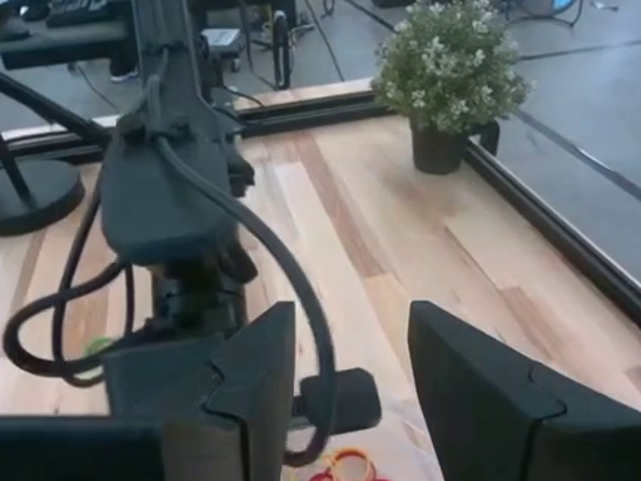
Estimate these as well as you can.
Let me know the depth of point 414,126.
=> 65.1 centimeters
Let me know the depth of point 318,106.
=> 84.3 centimeters
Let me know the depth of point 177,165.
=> 22.3 centimeters
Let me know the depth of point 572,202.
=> 212.3 centimeters
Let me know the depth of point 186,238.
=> 21.3 centimeters
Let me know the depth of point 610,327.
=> 45.8 centimeters
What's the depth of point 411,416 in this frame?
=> 39.3 centimeters
